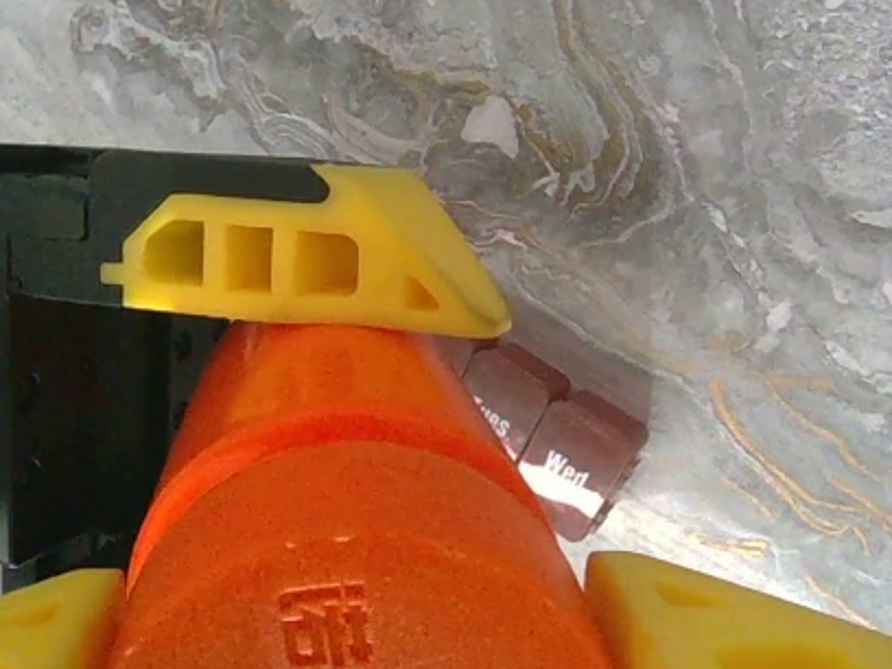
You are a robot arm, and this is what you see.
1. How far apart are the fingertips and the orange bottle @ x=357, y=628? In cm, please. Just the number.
2.4
